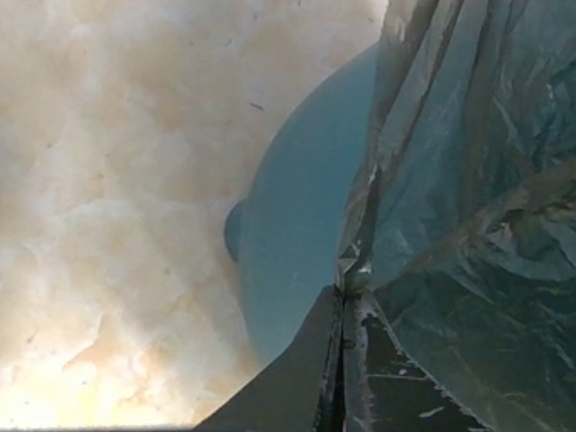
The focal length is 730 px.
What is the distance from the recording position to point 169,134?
13.18 inches

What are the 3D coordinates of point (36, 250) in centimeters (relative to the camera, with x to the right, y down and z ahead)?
(-10.3, 1.4, 30.9)

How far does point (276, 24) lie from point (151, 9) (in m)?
0.062

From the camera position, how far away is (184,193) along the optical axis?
336mm

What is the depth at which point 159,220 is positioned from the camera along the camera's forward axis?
330mm

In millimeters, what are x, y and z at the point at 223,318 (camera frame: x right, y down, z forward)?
(-29, 47, 339)

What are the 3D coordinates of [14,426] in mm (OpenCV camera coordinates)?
(-108, 84, 300)

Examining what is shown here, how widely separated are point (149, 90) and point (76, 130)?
0.037 meters

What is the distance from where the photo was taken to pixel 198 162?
339 millimetres

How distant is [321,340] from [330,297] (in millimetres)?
25

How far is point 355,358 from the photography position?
4.18 inches

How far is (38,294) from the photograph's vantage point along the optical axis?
308 millimetres

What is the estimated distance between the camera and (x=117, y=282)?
321 mm

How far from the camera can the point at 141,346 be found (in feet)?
1.059

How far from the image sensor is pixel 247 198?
12.50 inches
